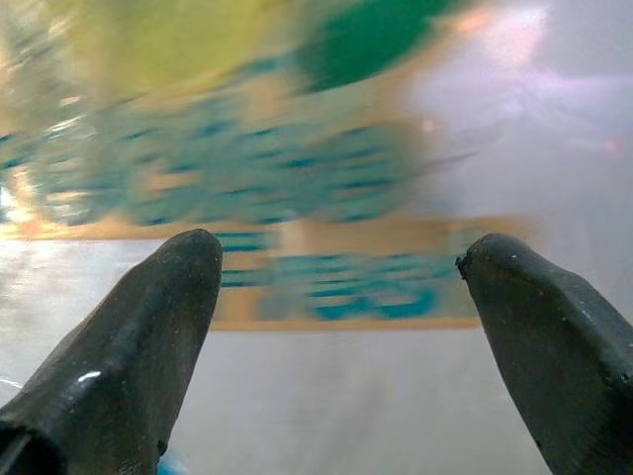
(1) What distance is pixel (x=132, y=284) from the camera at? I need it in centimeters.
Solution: 7.1 cm
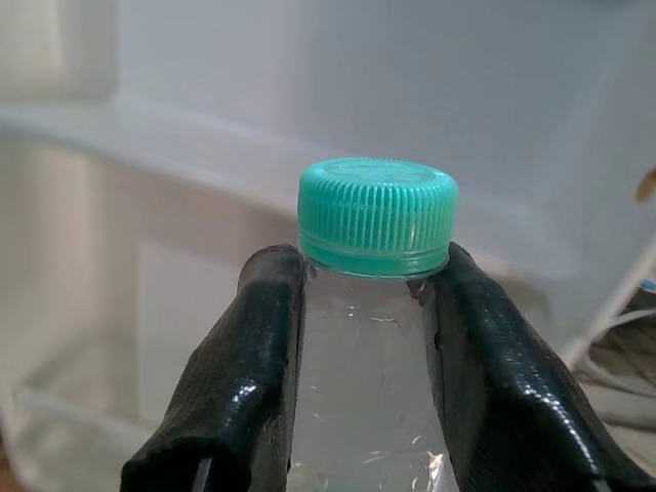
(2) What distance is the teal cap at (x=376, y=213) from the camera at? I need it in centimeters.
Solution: 7.3 cm
